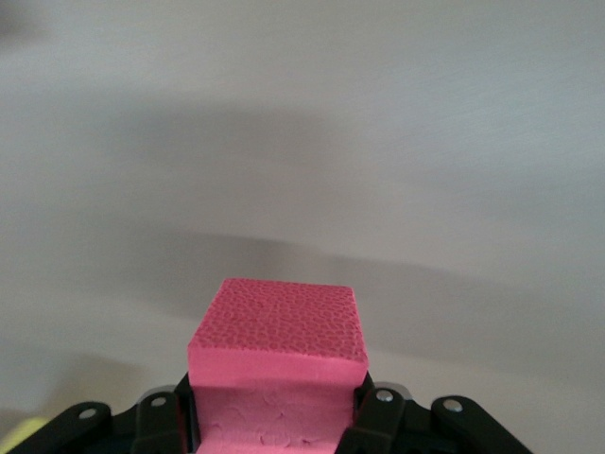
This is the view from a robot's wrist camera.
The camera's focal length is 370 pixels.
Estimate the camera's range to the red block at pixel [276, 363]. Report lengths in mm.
119 mm
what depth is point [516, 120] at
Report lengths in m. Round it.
0.21 m
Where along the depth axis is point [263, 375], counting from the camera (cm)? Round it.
12 cm
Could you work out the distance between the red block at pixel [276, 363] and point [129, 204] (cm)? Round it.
18 cm
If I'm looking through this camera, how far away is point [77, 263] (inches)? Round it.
10 in
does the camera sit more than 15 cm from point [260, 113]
Yes
